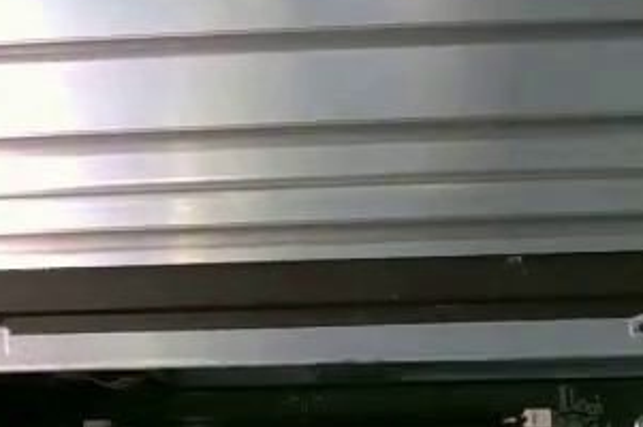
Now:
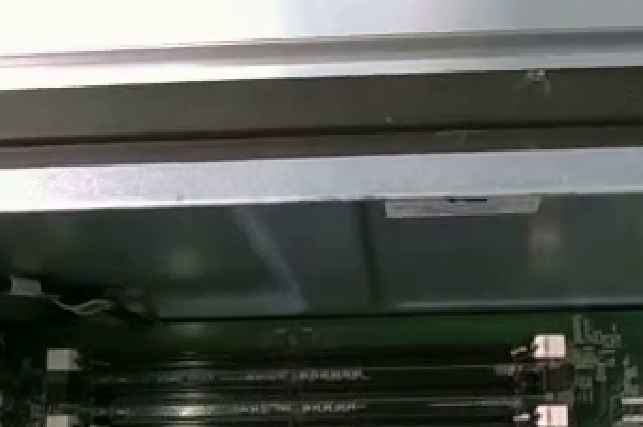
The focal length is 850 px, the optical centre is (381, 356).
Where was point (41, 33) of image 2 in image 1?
[70, 115]
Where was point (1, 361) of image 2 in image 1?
[39, 426]
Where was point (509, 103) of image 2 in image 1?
[494, 282]
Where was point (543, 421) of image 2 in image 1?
out of view
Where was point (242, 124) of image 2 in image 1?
[274, 299]
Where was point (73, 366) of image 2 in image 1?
out of view
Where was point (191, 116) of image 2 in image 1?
[232, 291]
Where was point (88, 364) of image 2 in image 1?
out of view
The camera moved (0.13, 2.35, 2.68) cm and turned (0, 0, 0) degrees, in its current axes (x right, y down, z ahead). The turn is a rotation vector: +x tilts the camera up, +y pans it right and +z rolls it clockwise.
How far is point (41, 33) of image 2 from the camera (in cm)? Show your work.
Same point in image 1: (70, 115)
Lens distortion: small
Corrected for the turn = (70, 115) rotated by (0, 0, 0) degrees = (70, 115)
Parallax in y = 115 - 33 = 82 px
Pixels from centre = 115 - 356 = -241 px
Depth = (focal length · move down - pixels from centre · move ahead) / parallax = (850 · 2.35 - (-241) · 2.68) / 82 = (1997.5 - (-645.88)) / 82 = 2643.38 / 82 = 32.2 cm
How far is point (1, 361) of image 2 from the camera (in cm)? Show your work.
Same point in image 1: (39, 426)
Lens distortion: small
Corrected for the turn = (39, 426) rotated by (0, 0, 0) degrees = (39, 426)
Parallax in y = 426 - 361 = 65 px
Pixels from centre = 426 - 356 = 70 px
Depth = (focal length · move down - pixels from centre · move ahead) / parallax = (850 · 2.35 - 70 · 2.68) / 65 = (1997.5 - 187.6) / 65 = 1809.9 / 65 = 27.8 cm
